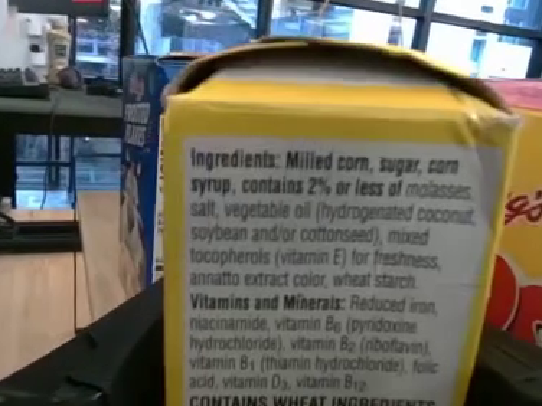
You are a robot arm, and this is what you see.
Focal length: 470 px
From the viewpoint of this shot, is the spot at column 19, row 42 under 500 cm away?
Yep
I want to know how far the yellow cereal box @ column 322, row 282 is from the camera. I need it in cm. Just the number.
6
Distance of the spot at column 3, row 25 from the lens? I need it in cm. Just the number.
257
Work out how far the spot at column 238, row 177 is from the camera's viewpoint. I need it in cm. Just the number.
6
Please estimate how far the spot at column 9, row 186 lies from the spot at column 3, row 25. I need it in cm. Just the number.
217
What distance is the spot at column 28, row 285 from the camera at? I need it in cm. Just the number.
52
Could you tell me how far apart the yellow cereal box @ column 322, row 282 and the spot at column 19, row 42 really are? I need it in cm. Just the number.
306
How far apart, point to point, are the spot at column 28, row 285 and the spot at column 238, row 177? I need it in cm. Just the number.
54
